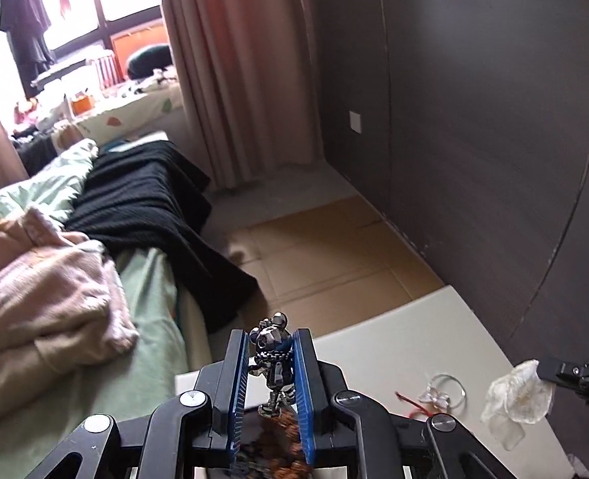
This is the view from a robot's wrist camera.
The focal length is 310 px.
closest between the point at column 195, row 114 and the point at column 319, row 406 ... The point at column 319, row 406.
far object the point at column 164, row 88 vs the point at column 40, row 403 ... The point at column 164, row 88.
the point at column 381, row 30 depth value ... 86.9 centimeters.
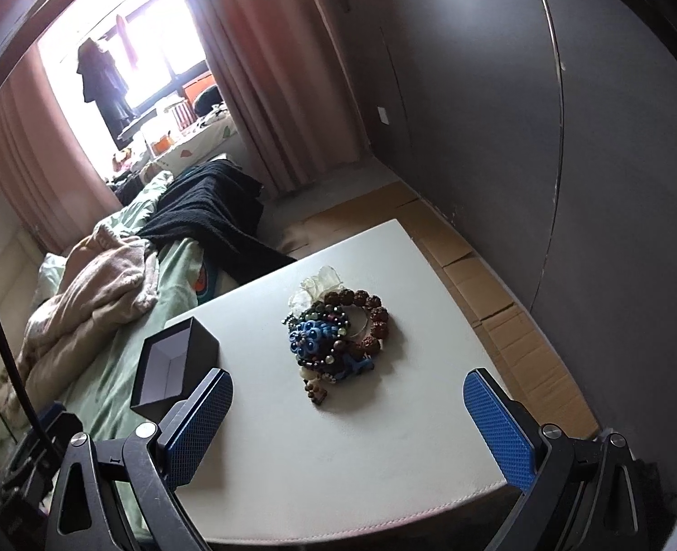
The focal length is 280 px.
closest between the point at column 501, row 107 and the point at column 256, row 379 ... The point at column 256, row 379.
far object the point at column 357, row 212 vs the point at column 210, row 283 ... The point at column 357, row 212.
the point at column 450, row 265 depth value ... 87.2 centimeters.
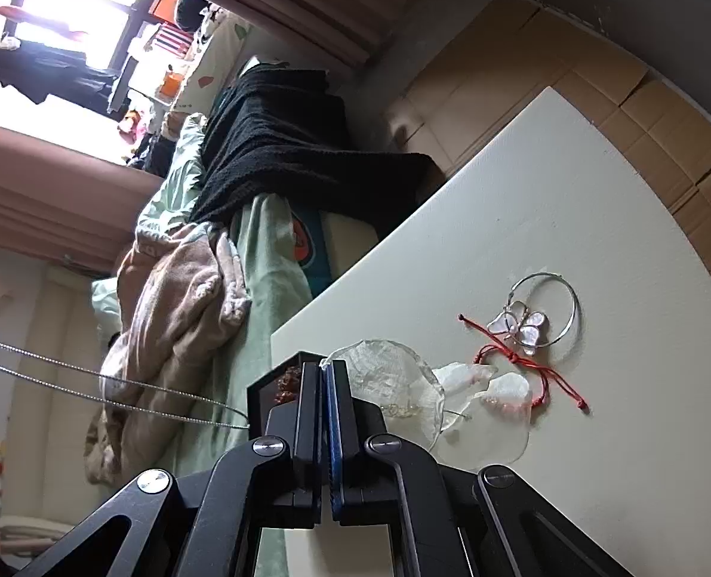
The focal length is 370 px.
closest between the point at column 171, row 432 and the point at column 412, row 19 ... The point at column 171, row 432.
far object the point at column 37, row 253 vs the point at column 36, row 467 ... The point at column 37, row 253.
the point at column 148, row 33 depth value ... 145.7 centimeters.
